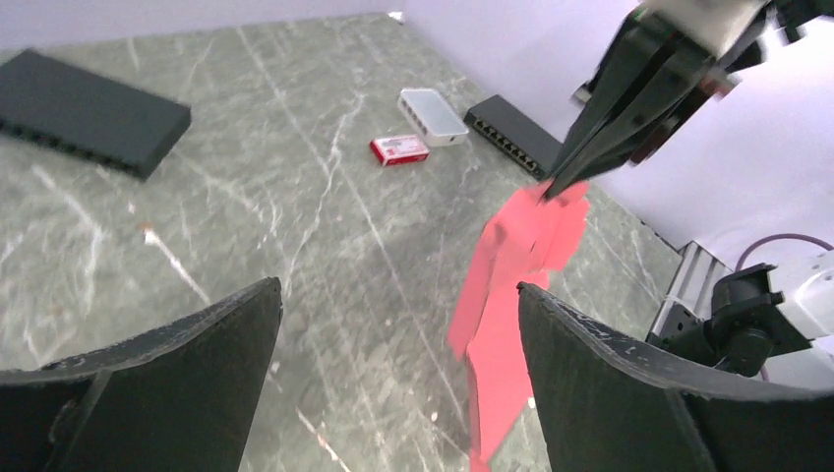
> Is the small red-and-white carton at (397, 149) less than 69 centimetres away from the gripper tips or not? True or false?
true
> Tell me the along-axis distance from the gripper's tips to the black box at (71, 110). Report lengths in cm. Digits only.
25.9
